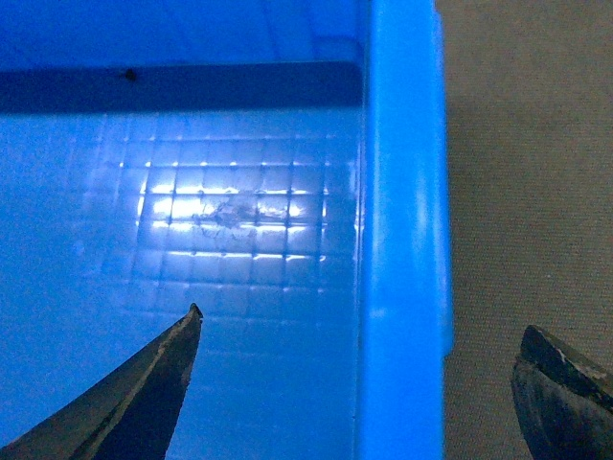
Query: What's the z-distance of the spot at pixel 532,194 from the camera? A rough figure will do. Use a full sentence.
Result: The spot at pixel 532,194 lies at roughly 26 cm from the camera.
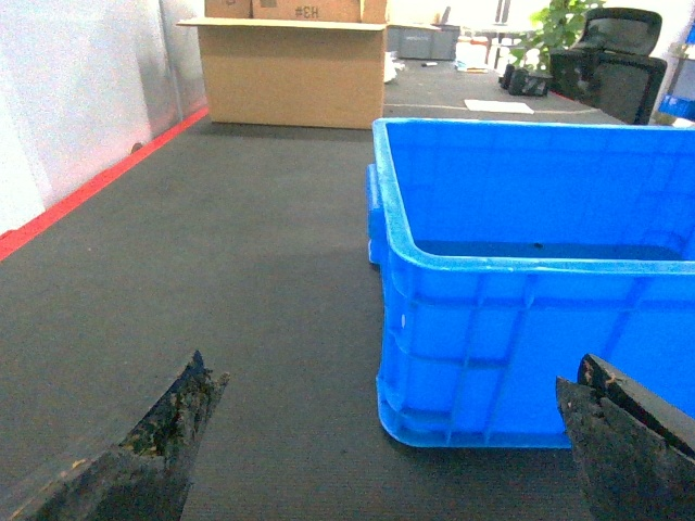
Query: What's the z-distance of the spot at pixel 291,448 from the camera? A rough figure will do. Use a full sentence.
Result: The spot at pixel 291,448 lies at roughly 34 cm from the camera.
